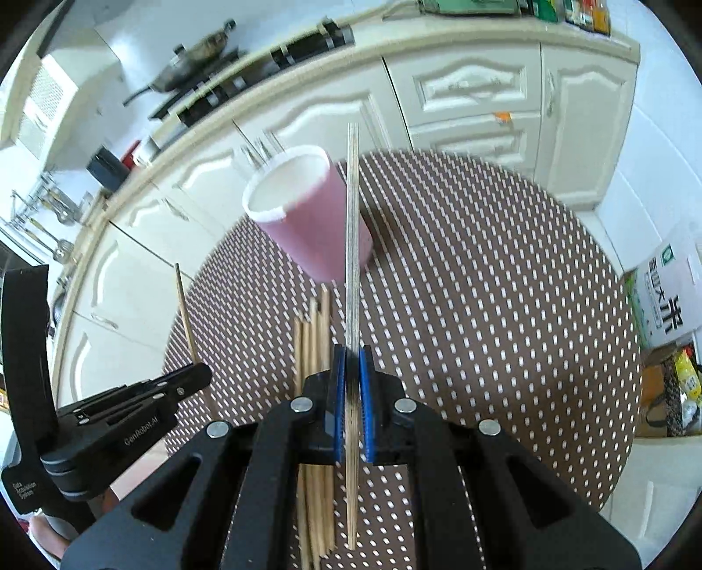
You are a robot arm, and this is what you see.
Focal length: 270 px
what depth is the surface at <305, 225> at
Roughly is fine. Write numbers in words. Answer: one hundred ninety-six millimetres
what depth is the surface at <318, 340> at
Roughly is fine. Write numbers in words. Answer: two hundred forty-seven millimetres
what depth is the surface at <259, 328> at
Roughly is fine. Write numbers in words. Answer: two hundred eighty-two millimetres
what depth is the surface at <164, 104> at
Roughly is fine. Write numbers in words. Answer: five hundred fifty-nine millimetres
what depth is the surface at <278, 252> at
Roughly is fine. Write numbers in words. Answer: three hundred nineteen millimetres
